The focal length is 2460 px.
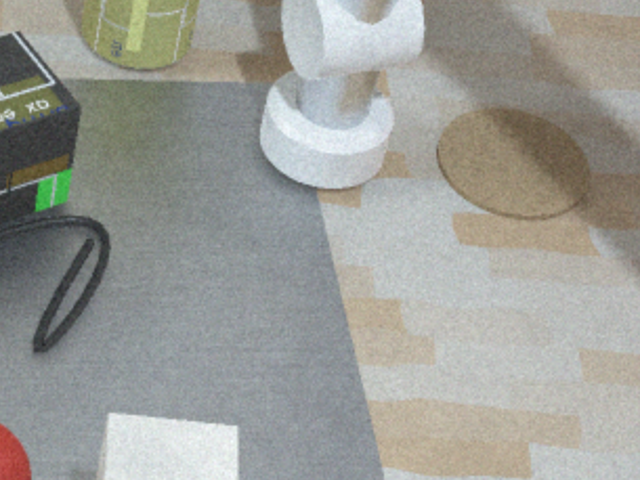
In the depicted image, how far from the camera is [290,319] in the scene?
52.02 inches

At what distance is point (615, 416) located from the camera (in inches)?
51.79

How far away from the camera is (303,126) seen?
1.380 m

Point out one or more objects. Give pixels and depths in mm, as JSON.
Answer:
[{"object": "coaster", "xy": [513, 164], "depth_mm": 1438}]

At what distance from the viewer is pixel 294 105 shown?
1.391 metres

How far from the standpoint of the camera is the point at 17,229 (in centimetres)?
132.5
